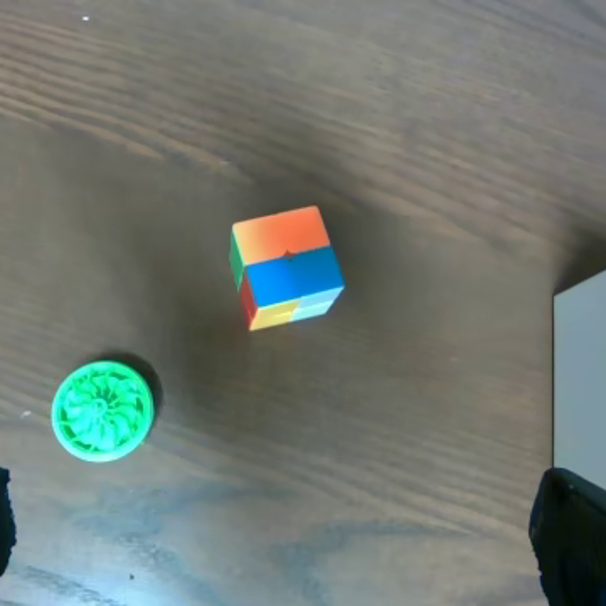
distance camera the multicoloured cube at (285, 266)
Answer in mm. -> 290mm
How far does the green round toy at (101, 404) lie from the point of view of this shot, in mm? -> 283mm
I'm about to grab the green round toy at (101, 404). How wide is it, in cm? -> 5.1cm
